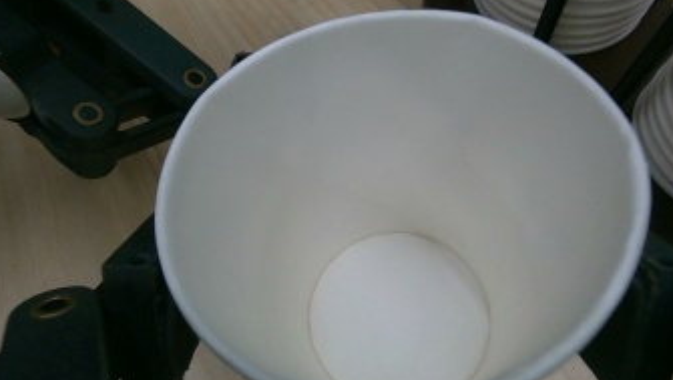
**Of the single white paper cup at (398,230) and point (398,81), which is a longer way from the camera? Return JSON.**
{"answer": "single white paper cup at (398,230)"}

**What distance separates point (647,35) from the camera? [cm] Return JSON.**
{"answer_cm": 17.6}

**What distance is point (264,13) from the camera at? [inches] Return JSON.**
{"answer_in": 9.0}

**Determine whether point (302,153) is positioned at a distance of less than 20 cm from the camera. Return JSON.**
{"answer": true}

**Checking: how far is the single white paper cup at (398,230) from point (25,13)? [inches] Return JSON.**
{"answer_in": 4.0}

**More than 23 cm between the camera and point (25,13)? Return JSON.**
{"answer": false}

